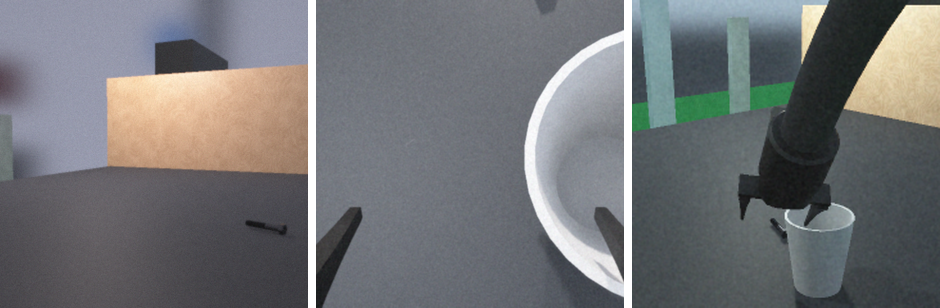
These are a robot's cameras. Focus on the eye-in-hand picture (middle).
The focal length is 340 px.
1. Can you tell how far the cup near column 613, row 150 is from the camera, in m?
roughly 0.177 m
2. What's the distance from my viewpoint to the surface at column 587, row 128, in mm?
roughly 164 mm
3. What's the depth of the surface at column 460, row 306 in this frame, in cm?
roughly 18.2 cm
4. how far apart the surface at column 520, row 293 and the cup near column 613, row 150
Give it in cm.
roughly 9.1 cm
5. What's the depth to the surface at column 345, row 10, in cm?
roughly 22.8 cm
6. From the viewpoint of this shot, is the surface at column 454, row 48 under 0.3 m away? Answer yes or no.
yes
